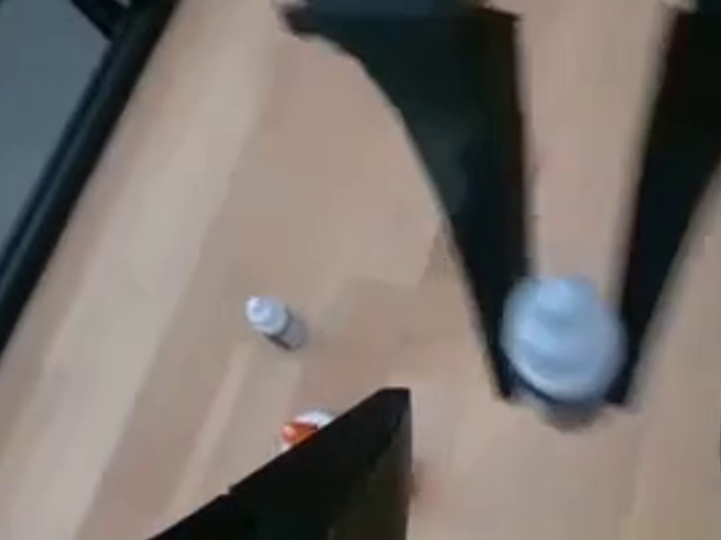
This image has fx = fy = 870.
distance from camera to pixel x=12, y=452: 532 millimeters
deeper of pixel x=270, y=522 and pixel x=106, y=404: Pixel x=106, y=404
pixel x=55, y=106 depth: 1937 millimeters
camera-to-pixel x=254, y=138 distance: 565 millimeters
real distance pixel x=12, y=452 to pixel x=719, y=20: 501 millimeters
depth at pixel x=73, y=450: 519 millimeters
camera depth of pixel x=719, y=20: 120 millimeters
Euclidean distance pixel x=254, y=138 to pixel x=106, y=404: 183 millimeters
